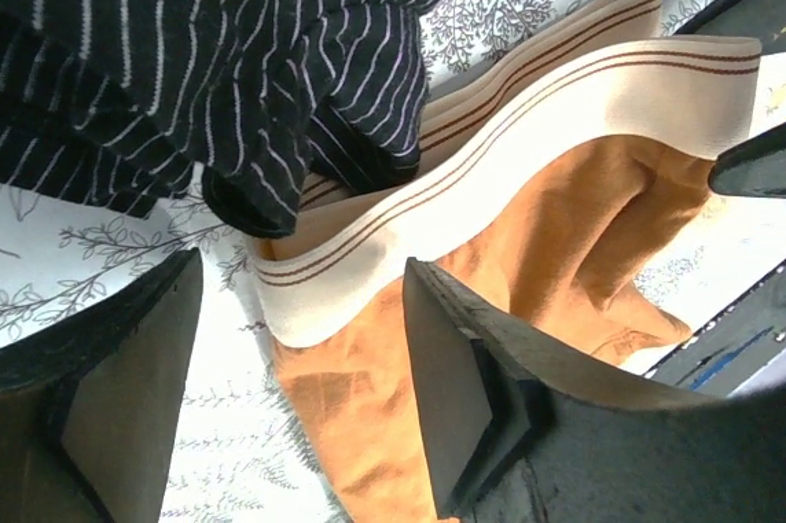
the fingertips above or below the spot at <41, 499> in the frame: above
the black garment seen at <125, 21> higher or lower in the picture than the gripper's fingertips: higher
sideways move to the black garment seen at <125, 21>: left: 19 millimeters
